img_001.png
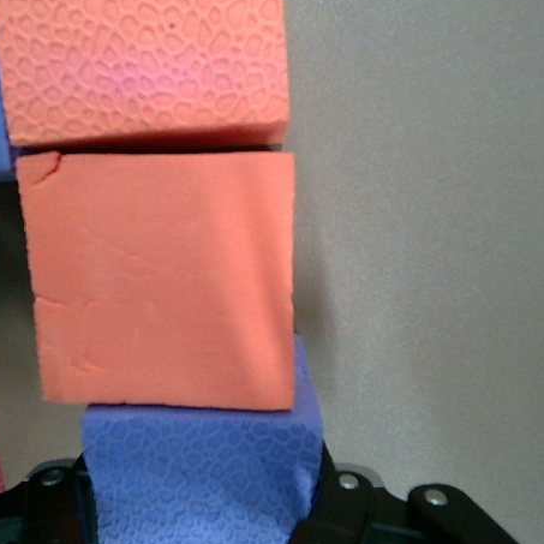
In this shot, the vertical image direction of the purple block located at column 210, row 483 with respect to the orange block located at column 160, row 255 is down.
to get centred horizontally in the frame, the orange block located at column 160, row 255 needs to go right.
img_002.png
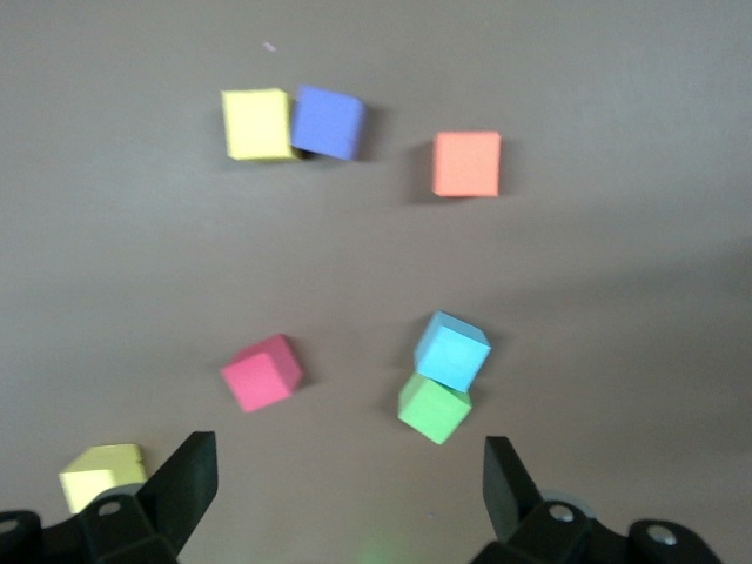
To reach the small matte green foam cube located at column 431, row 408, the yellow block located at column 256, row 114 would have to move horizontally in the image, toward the right.
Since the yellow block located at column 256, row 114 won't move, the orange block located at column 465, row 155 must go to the left in the image to meet it.
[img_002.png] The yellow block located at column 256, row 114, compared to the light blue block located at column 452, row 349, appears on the left side in the image.
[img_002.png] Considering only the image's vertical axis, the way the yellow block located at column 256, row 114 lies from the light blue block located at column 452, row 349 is up.
